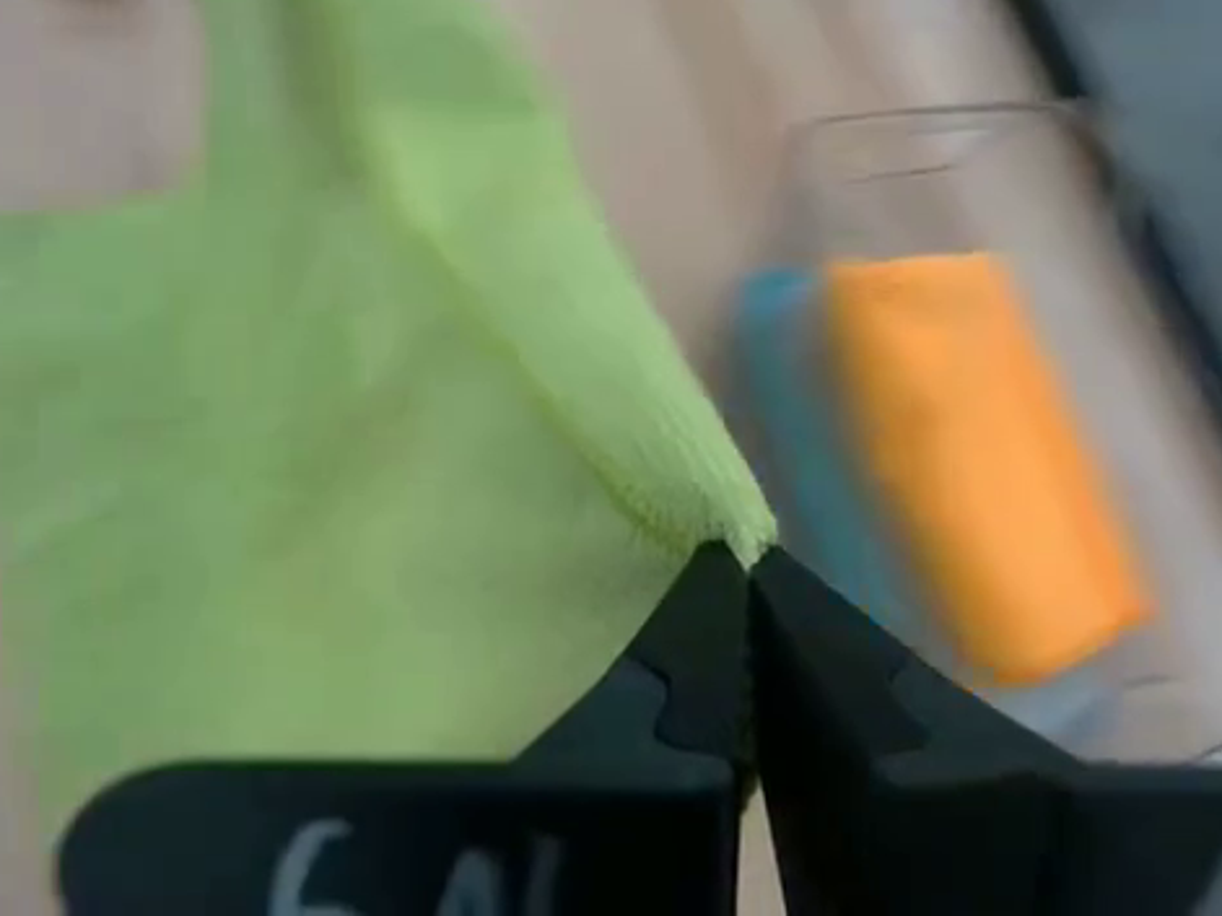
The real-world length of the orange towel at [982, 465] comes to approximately 0.15 metres.
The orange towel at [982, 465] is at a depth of 0.29 metres.
